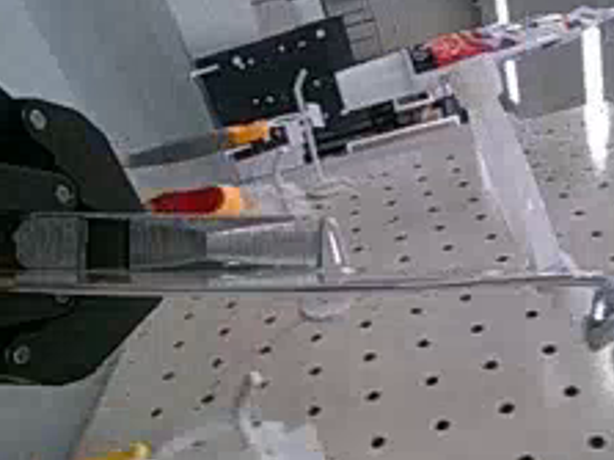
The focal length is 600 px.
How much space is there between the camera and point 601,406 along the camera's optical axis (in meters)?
0.228

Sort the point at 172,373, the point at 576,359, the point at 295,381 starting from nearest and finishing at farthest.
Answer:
the point at 576,359
the point at 295,381
the point at 172,373

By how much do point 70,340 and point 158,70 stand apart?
391.3 centimetres

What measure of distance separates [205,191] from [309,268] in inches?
8.86

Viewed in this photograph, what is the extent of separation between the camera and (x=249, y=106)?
4317mm

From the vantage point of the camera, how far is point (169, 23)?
4293 millimetres

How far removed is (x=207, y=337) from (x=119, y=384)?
5.4 centimetres

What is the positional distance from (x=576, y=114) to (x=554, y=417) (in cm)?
35.1

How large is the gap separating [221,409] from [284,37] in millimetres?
4179

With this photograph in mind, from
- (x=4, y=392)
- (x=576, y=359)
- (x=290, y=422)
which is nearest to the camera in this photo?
(x=576, y=359)

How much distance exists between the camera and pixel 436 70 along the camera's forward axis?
44.4 cm

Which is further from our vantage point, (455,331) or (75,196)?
(455,331)

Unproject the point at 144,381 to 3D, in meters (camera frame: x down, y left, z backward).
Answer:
(0.087, 0.090, -0.353)

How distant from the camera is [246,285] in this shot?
108mm

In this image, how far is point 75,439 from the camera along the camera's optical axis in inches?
14.85

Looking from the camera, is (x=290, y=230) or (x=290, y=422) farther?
(x=290, y=422)

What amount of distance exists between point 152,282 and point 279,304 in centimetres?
27.7

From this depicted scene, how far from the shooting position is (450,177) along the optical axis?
461mm

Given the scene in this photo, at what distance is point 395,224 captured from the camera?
423mm

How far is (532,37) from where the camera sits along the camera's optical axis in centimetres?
45.6

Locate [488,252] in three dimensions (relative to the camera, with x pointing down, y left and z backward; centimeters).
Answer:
(1.3, -11.2, -35.4)

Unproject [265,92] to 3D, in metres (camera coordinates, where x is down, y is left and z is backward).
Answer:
(-0.952, 0.266, -4.272)
